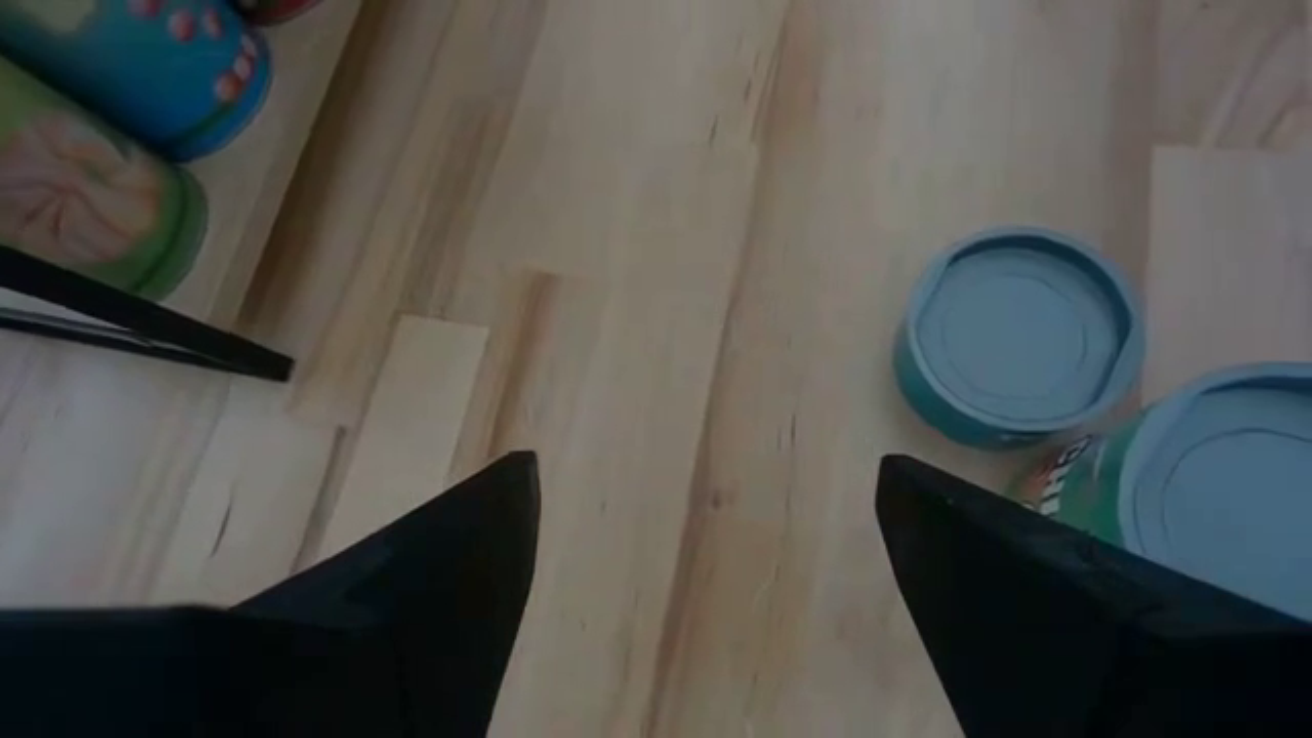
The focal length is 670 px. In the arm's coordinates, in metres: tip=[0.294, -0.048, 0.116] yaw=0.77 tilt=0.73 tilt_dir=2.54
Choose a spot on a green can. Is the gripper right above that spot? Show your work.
Green can: at (1185, 488)
Where the gripper would land: (755, 563)
Error right in the image ≈ 0.095 m
Error up in the image ≈ 0.006 m
Image right, in the arm's axes = (cos(yaw), sin(yaw)) = (cos(0.77), sin(0.77)) = (0.718, 0.696)
Image up, in the arm's axes = (-sin(yaw), cos(yaw)) = (-0.696, 0.718)
Move = error right × image right + error up × image up = 0.095 × (0.718, 0.696) + 0.006 × (-0.696, 0.718) = (0.064, 0.070) m
Goal = tip + move = (0.294, -0.048) + (0.064, 0.070) = (0.358, 0.022) m
Distance to move = √(0.064² + 0.070²) = 0.095 m
Lined up (within 0.02 m)? 0.095 ≥ 0.02, so no
